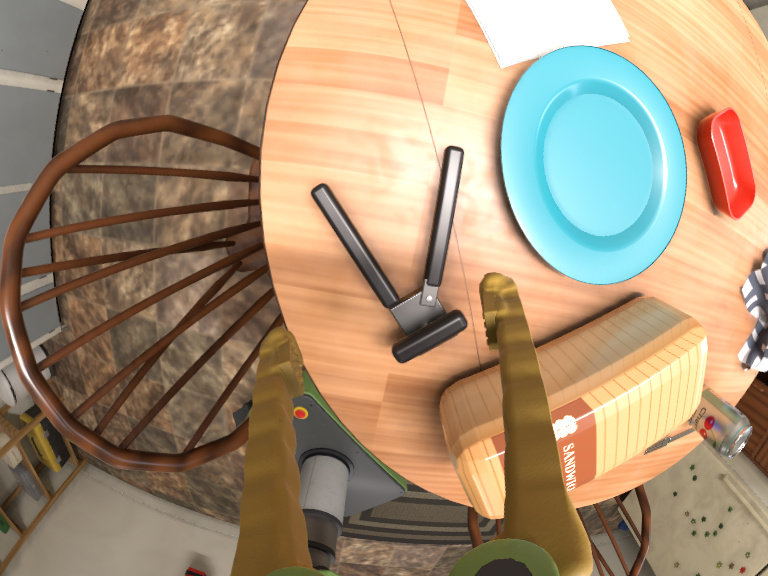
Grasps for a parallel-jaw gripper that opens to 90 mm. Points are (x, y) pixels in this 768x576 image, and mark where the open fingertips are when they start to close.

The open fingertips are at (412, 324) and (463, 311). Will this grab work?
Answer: No

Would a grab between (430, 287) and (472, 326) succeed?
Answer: Yes

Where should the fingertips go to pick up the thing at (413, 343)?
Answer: [[390, 352], [459, 292]]

